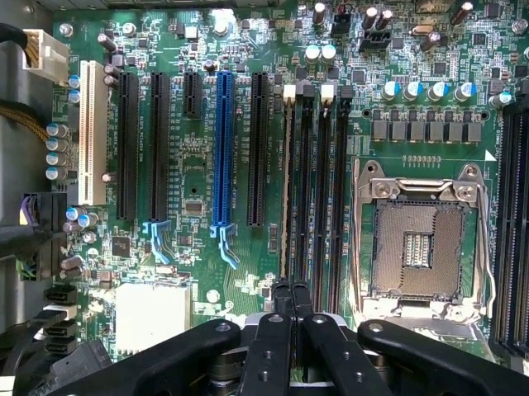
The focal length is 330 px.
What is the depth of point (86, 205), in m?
0.21
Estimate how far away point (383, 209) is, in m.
0.19
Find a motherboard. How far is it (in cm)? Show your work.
Pixel: (245, 148)
Opposite edges: (52, 179), (501, 179)
Apparent size = 501 − 52 = 449 px
Real size ≈ 27.0 cm
Distance from the camera = focal length × real size ÷ apparent size = 330 × 27.0 ÷ 449 = 19.8 cm
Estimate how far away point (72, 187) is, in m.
0.20
